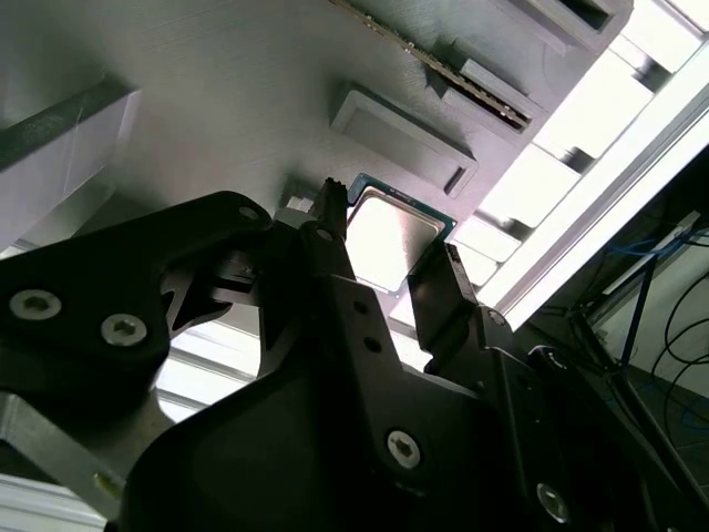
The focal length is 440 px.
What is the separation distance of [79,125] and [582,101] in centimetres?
18.3

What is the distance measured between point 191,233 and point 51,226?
0.14 metres

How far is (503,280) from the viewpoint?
0.23m

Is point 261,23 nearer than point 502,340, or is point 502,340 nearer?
point 502,340

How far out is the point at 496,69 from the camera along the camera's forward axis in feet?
0.53

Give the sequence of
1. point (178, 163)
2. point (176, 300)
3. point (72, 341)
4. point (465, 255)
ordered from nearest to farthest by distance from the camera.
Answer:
point (72, 341)
point (176, 300)
point (178, 163)
point (465, 255)

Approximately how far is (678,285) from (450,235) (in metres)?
1.23

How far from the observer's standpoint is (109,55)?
156 mm

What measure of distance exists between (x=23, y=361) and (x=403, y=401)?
0.189ft

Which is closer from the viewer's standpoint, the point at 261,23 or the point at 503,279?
the point at 261,23

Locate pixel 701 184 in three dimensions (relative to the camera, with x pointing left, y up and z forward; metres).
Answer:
(-0.729, 0.163, 0.907)

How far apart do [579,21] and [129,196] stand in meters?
0.18

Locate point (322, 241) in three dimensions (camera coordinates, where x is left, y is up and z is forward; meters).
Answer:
(0.008, 0.006, 0.116)

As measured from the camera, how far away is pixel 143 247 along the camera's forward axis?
8.8 cm

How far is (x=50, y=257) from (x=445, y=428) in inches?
3.01

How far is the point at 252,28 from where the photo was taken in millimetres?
152

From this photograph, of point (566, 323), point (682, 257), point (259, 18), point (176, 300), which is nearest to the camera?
point (176, 300)

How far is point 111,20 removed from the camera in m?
0.15

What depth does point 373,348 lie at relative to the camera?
8.5 cm

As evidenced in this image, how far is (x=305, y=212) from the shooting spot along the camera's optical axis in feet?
0.57

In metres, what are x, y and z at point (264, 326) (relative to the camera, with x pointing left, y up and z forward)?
(0.023, -0.017, 0.113)

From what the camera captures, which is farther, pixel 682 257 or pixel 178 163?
pixel 682 257

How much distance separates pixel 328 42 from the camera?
6.09 inches
